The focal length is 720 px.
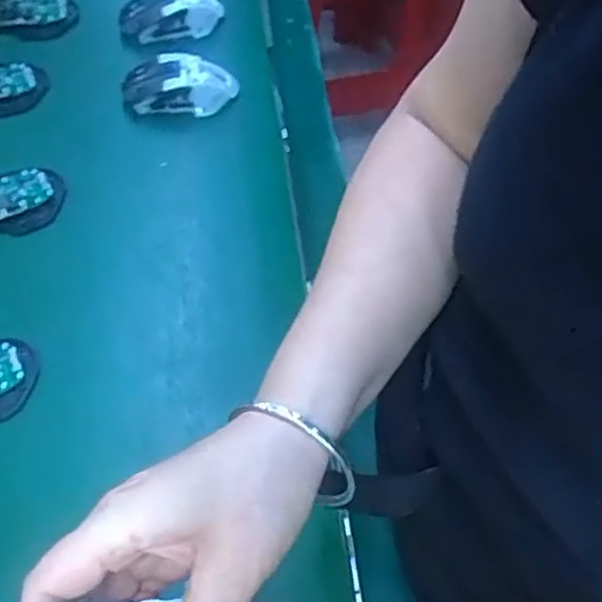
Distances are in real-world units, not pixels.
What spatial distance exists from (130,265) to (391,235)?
1.139ft

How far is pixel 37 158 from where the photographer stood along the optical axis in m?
0.69

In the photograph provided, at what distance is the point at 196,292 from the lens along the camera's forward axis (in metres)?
0.62

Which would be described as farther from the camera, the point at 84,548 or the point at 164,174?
the point at 164,174

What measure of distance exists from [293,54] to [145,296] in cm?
35.6

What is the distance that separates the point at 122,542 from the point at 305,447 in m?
0.08

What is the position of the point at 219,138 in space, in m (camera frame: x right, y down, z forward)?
(-0.084, -0.165, 0.739)

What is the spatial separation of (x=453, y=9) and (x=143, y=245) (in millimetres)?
1348

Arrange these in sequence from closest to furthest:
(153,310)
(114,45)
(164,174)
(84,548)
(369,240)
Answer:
(84,548)
(369,240)
(153,310)
(164,174)
(114,45)

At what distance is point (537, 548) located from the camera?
1.001 ft

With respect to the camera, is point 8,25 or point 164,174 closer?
point 164,174

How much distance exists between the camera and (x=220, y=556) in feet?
0.84

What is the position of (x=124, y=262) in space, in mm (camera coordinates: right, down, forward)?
(-157, -33, 636)

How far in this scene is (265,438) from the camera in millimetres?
279

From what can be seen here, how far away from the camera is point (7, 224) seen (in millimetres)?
647

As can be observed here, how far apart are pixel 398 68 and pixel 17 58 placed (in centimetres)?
112.9

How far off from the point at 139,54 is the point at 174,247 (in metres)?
0.25

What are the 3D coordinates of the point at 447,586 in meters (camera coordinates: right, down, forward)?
(0.079, 0.155, 0.386)

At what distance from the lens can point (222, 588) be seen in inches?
10.16

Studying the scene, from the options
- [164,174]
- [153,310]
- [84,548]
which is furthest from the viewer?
[164,174]

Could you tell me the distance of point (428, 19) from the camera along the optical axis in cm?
171.1

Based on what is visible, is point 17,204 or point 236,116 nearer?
point 17,204

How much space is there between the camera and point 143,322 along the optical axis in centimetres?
60.1
